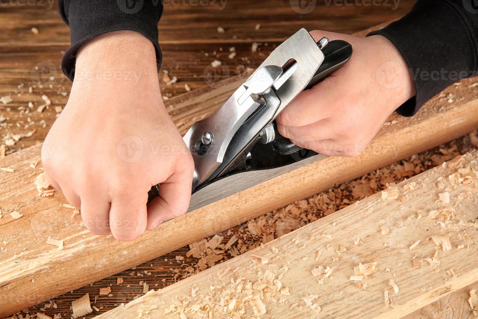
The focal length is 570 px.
1. I'd like the distance from the camera to the hand plane. No need to be exact. Spell it out.
forty-seven centimetres
2. How much distance separates the camera from the black plane handle? No need to be exact. Spell it out.
forty-six centimetres
